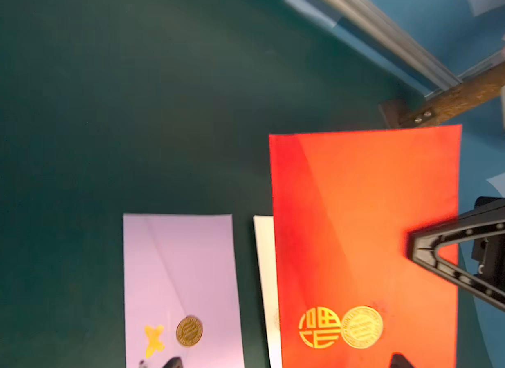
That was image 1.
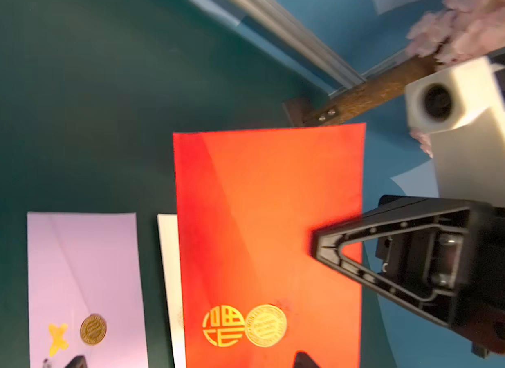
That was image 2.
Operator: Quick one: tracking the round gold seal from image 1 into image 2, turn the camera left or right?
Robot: Left
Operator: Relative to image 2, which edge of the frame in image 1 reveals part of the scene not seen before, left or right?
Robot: Left
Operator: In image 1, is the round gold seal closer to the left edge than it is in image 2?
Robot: No
